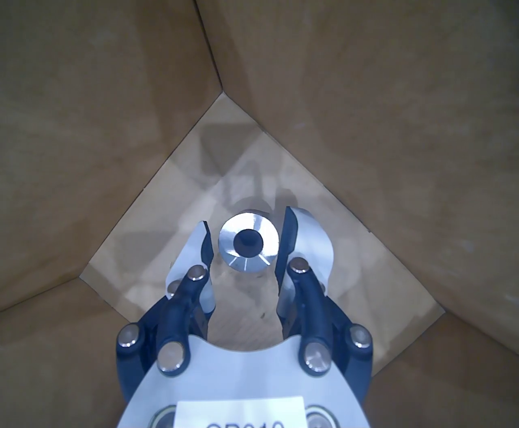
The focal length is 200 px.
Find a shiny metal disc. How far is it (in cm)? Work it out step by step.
Pixel: (247, 240)
Edges: (248, 212), (248, 272)
Span in the image = 272 - 212 = 60 px
Actual span ≈ 3.8 cm
Depth = focal length · actual span / span in the image = 200 · 3.8 / 60 = 12.7 cm
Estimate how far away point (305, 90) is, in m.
0.079
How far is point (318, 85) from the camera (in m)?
0.071
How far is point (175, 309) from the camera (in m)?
0.071
